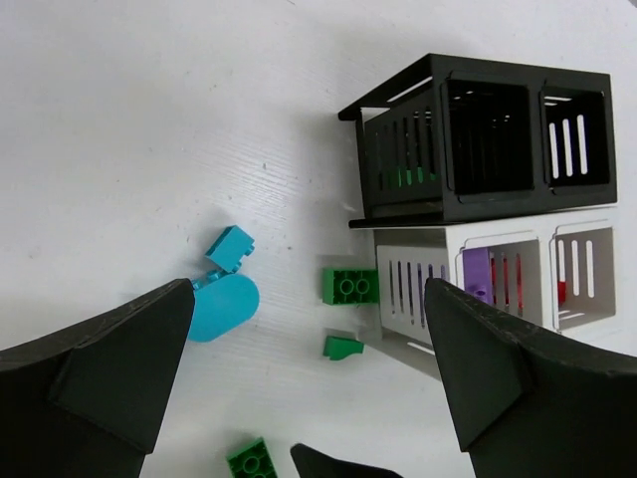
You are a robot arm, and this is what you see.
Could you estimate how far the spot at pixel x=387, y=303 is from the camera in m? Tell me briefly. Around 0.340 meters.
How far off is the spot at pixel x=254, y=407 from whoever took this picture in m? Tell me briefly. Its depth is about 0.330 meters.
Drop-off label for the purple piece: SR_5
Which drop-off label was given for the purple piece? SR_5
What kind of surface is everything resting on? A white, slightly scuffed flat surface.
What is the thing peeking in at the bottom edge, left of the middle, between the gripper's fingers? It's a green toy building brick with round hollows showing.
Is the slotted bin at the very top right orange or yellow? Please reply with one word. Black.
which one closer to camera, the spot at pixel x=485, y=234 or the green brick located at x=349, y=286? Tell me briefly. Looks like the spot at pixel x=485, y=234.
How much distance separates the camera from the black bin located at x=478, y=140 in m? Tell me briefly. The depth is 0.327 meters.
